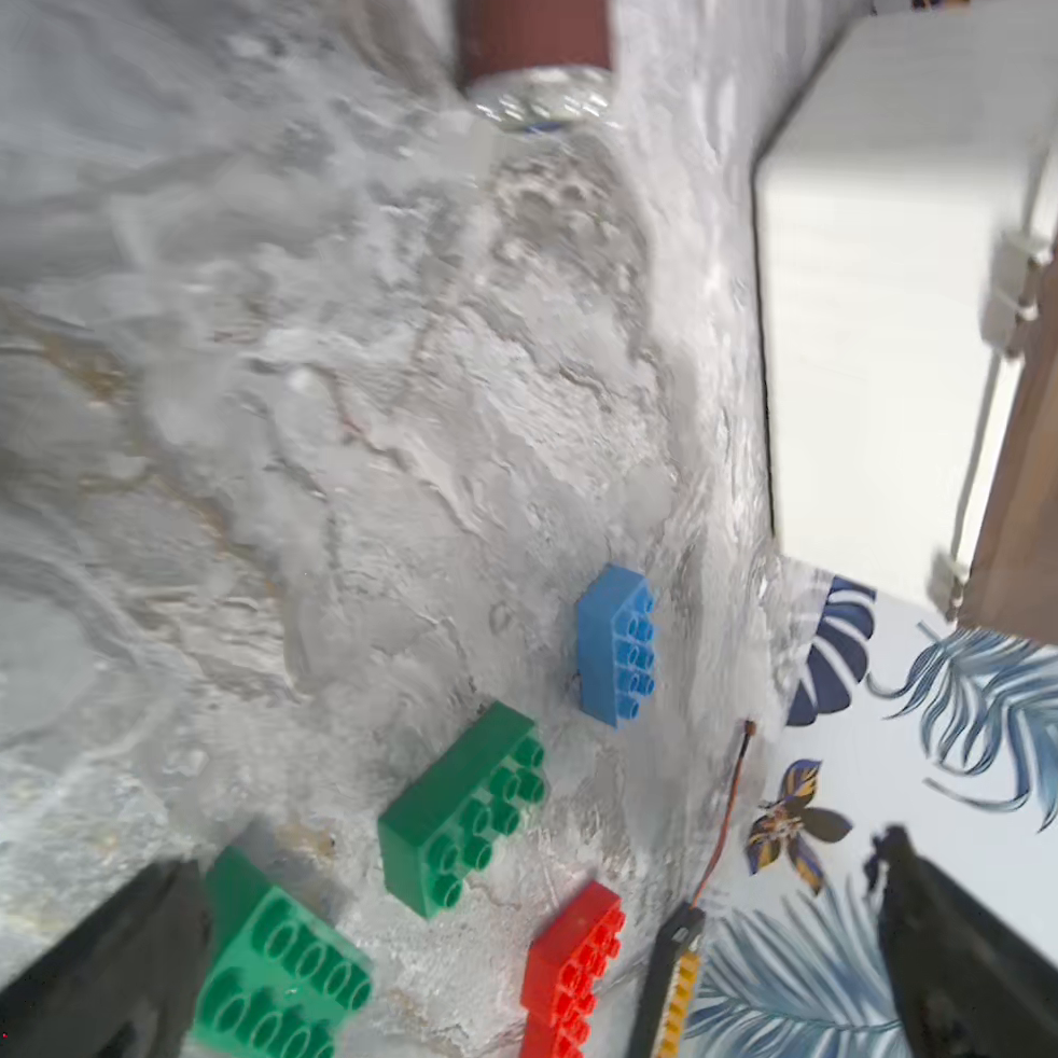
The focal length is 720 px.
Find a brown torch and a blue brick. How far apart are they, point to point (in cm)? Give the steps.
Brown torch: pixel (541, 80), depth ~ 17.2 cm
Blue brick: pixel (612, 614), depth ~ 30.6 cm
Gap in the image plane ~ 14.3 cm
Depth gap = 30.6 - 17.2 = 13.4 cm
Straight-line distance = sqrt(gap in the image plane**2 + depth gap**2) = sqrt(14.3**2 + 13.4**2) = 19.6 cm
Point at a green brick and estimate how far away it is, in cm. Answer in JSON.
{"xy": [476, 793], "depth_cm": 24.3}
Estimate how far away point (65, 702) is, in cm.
14.3
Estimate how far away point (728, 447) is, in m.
0.430
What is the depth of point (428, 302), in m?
0.199
